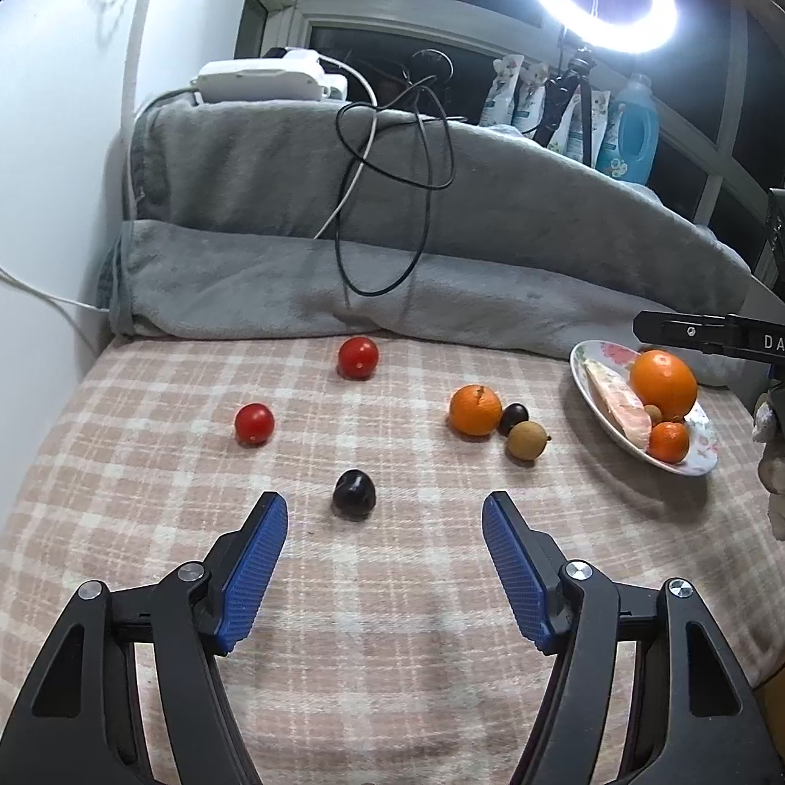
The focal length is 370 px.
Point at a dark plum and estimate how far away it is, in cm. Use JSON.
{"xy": [354, 493], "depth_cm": 19.0}
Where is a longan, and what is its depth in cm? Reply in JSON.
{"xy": [528, 440], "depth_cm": 23.4}
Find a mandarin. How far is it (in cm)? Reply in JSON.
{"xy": [476, 411], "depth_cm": 24.3}
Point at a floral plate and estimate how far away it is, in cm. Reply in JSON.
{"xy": [592, 351], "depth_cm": 33.1}
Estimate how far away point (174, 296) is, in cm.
27.2
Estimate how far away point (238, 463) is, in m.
0.209
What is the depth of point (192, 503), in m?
0.182
